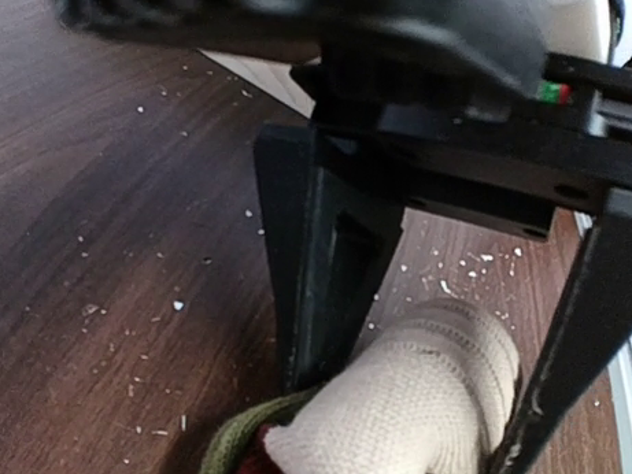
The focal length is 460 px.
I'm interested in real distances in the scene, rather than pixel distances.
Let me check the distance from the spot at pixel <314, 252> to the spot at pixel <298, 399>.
Measured in 3D, the distance from the spot at pixel <314, 252> to the spot at pixel <298, 399> is 3.8 centimetres.
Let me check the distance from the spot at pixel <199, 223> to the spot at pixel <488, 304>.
Measured in 3D, the distance from the spot at pixel <199, 223> to the spot at pixel <488, 304> is 13.3 centimetres.
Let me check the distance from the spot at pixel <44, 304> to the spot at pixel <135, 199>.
Measured in 3D, the distance from the spot at pixel <44, 304> to the spot at pixel <135, 199> is 5.5 centimetres.
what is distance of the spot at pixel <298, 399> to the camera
The camera is separated from the spot at pixel <298, 399> by 11.3 centimetres.
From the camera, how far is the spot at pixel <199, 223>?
The distance between the lens and the spot at pixel <199, 223> is 16.7 centimetres.
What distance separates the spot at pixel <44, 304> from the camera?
The spot at pixel <44, 304> lies at roughly 12.0 centimetres from the camera.
